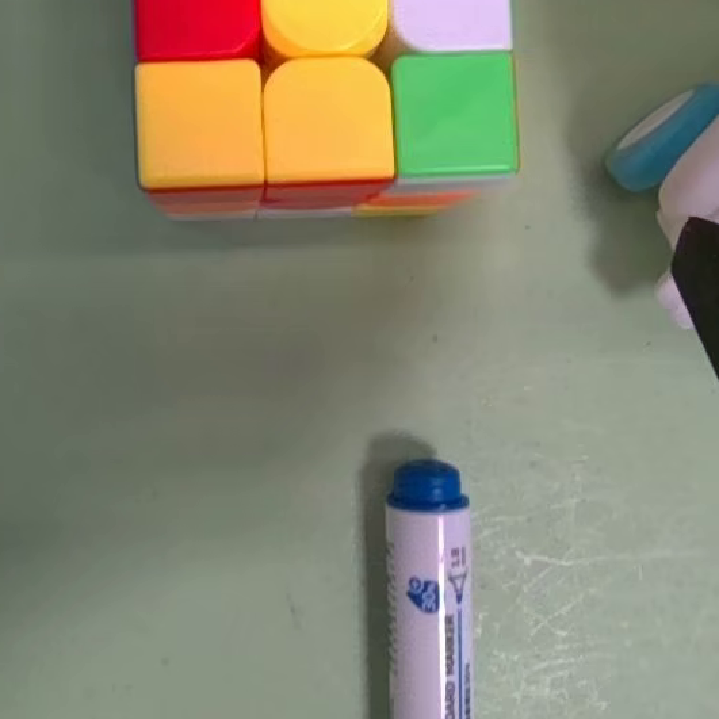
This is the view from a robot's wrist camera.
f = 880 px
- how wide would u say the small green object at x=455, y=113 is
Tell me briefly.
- About 1.8 cm, judging by the image.
